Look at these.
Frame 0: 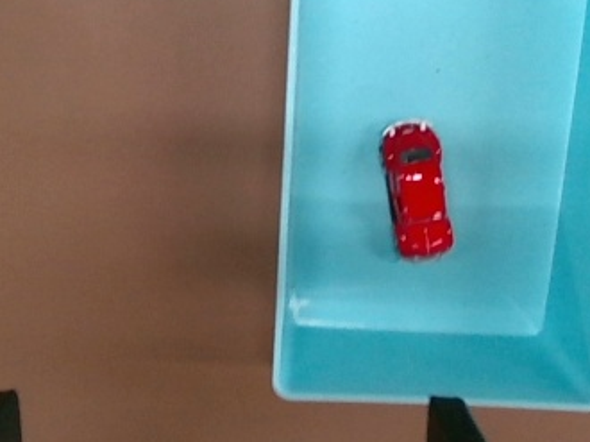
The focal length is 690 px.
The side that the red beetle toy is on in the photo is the right.
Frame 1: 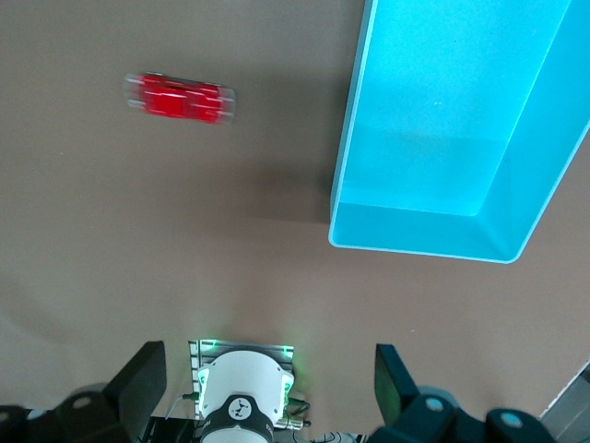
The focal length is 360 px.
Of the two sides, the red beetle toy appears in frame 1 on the left.
